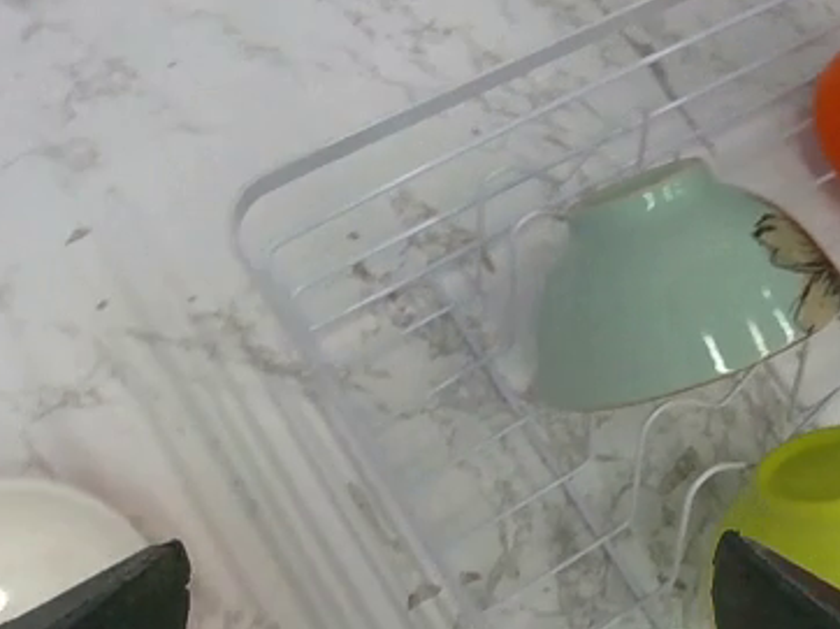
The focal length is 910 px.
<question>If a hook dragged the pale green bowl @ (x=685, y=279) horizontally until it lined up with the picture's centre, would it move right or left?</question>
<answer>left</answer>
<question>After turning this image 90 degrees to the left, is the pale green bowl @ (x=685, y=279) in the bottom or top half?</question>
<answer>top</answer>
